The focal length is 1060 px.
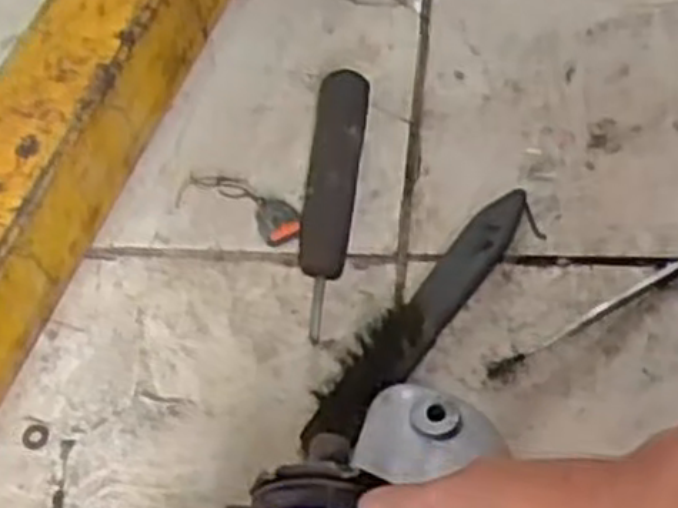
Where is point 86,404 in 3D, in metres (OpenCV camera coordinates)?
(-0.163, 0.098, 0.693)

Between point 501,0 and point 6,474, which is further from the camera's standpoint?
point 501,0

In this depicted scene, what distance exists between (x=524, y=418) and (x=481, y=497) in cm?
26.0

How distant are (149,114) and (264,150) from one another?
0.465 ft

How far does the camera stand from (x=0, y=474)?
2.194 ft

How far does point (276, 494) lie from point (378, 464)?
3.96 inches

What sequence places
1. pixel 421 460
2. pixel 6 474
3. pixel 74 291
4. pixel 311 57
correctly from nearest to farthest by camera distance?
pixel 421 460 → pixel 6 474 → pixel 74 291 → pixel 311 57

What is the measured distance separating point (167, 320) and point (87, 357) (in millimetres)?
58

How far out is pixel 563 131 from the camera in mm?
777

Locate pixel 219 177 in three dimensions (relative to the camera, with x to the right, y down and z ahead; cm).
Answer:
(-8.5, -5.4, 76.8)

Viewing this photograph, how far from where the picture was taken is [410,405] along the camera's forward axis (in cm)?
58.4

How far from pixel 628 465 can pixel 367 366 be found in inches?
11.10

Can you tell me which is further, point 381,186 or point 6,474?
point 381,186

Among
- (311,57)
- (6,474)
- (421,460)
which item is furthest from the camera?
(311,57)

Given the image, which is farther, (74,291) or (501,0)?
(501,0)

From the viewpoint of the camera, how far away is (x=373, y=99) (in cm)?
79.4

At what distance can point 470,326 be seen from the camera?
2.292 feet

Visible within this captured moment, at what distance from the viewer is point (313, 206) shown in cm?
72.7

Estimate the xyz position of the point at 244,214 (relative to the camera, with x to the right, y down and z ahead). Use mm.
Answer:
(-66, -27, 753)

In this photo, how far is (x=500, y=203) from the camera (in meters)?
0.724

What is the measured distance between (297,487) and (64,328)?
11.89 inches

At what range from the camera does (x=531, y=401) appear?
66.2 centimetres

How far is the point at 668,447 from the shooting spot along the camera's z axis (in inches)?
14.55
